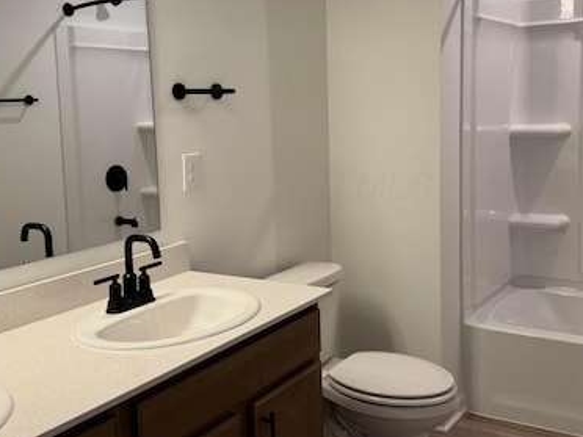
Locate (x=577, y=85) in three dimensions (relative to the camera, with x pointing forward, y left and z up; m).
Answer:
(3.42, -1.42, 0.66)

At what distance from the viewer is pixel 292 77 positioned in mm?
2865

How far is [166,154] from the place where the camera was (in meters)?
2.31

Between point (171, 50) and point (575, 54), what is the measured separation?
2.12 metres

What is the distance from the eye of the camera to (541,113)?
3547mm

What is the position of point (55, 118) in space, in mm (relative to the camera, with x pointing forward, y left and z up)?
(1955, 638, 274)

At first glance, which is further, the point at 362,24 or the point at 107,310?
the point at 362,24

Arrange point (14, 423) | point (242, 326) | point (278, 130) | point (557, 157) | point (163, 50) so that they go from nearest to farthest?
point (14, 423) → point (242, 326) → point (163, 50) → point (278, 130) → point (557, 157)

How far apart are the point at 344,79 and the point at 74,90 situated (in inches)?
53.5

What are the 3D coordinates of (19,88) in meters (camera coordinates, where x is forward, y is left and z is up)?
(1.84, 0.69, 0.33)

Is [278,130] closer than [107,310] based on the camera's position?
No

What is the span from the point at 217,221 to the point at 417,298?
3.19 ft

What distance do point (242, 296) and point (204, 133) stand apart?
0.68 m

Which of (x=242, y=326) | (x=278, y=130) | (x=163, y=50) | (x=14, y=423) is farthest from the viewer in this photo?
(x=278, y=130)

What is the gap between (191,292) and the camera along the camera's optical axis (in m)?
2.09

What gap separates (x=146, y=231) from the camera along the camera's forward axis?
7.42ft

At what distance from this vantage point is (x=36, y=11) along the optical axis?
6.12 ft

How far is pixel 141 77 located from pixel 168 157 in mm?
271

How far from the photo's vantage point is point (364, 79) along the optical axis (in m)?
2.99

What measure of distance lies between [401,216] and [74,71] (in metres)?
1.51

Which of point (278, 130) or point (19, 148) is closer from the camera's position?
point (19, 148)

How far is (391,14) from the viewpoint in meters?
2.88

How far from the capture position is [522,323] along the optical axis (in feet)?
11.1
